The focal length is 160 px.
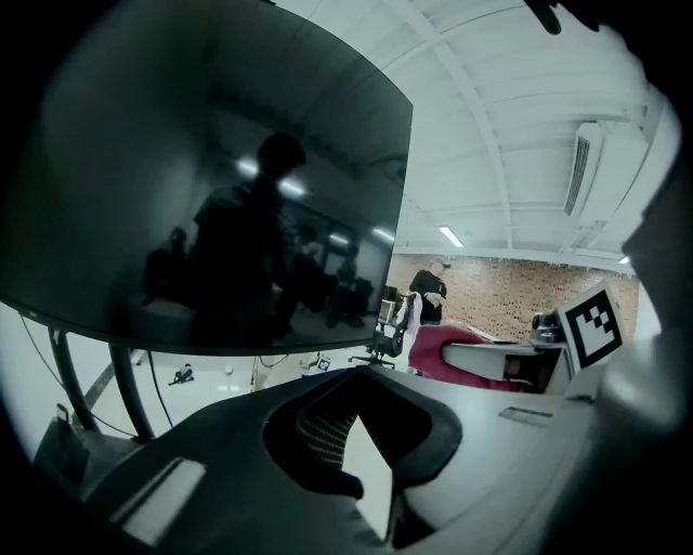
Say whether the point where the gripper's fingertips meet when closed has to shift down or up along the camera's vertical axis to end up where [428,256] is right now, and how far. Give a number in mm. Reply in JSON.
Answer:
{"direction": "up", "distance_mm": 757}

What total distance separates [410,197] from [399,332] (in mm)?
2343

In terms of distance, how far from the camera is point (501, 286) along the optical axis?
2.933m

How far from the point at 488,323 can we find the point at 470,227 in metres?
2.218

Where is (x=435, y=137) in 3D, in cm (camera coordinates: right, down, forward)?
(95.0, -156.0, 132.4)

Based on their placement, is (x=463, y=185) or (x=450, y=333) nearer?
(x=450, y=333)

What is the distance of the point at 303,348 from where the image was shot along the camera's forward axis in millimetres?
239

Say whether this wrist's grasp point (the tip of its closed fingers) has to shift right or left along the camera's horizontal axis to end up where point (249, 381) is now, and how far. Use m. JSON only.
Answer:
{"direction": "left", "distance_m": 0.905}

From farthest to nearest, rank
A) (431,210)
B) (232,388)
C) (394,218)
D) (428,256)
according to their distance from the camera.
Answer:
(428,256) > (431,210) > (232,388) > (394,218)

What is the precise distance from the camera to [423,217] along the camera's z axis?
126.99 inches

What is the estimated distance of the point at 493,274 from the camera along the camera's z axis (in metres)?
3.127

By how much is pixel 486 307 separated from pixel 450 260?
1525mm

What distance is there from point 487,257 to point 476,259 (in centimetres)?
27.5

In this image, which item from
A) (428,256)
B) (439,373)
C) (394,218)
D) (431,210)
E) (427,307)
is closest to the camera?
(439,373)

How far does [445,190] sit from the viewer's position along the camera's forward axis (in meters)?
2.184

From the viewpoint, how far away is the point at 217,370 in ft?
3.811

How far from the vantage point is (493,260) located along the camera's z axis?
316.4cm

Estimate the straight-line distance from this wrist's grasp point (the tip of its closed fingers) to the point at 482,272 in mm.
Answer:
4577

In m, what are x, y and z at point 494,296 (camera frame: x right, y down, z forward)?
(3.345, 0.379, 3.032)

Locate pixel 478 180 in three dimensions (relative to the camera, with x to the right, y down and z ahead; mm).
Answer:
(1780, -1371, 1702)

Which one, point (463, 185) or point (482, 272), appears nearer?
point (463, 185)

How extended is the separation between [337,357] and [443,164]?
2.945 metres

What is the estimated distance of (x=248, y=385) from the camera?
3.839ft

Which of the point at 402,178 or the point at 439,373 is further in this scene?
the point at 402,178

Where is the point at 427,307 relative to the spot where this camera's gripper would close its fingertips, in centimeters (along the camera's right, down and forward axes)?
(93.6, 27.6, 173.9)

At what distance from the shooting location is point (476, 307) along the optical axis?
330.1 cm

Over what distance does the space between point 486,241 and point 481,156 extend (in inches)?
107.75
